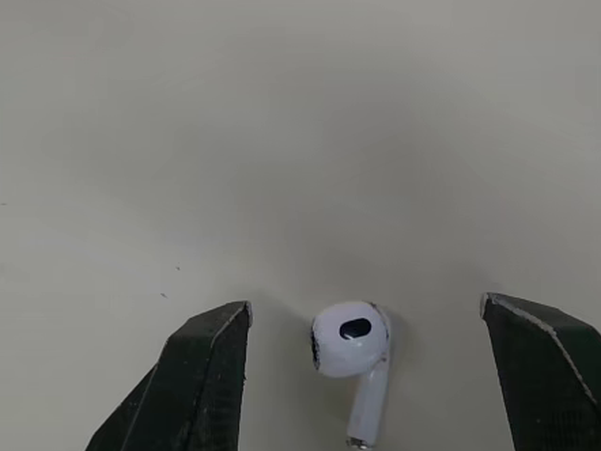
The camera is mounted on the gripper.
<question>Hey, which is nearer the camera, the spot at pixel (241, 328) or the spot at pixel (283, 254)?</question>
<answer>the spot at pixel (241, 328)</answer>
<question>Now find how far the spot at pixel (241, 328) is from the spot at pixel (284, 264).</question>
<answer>2.6 centimeters</answer>
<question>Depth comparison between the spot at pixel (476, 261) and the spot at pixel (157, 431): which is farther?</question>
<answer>the spot at pixel (476, 261)</answer>
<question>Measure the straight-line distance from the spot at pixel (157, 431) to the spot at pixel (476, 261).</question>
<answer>7.5 centimeters</answer>
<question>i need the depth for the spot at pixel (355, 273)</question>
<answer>11.1 centimeters</answer>
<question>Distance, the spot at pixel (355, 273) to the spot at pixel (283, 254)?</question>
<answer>1.6 centimeters</answer>
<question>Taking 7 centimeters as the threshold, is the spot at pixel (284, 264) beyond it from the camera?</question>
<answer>yep</answer>
